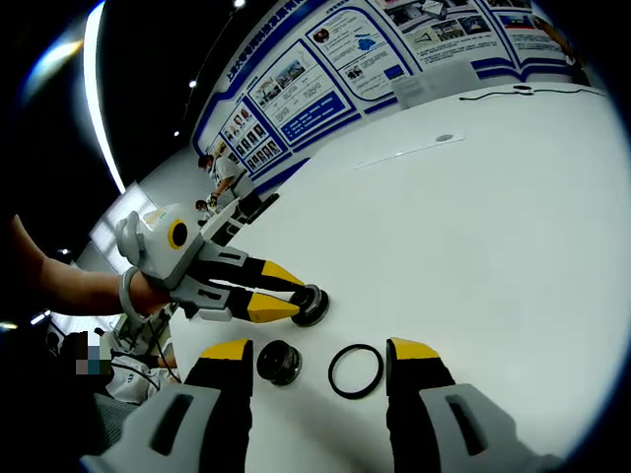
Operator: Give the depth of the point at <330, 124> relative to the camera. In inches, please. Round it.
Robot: 86 inches
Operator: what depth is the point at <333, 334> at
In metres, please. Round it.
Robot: 0.17 metres
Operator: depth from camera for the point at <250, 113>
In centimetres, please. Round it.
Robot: 248 centimetres
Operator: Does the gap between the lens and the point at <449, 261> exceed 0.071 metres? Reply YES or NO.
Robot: YES
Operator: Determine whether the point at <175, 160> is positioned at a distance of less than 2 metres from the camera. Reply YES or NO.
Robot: NO
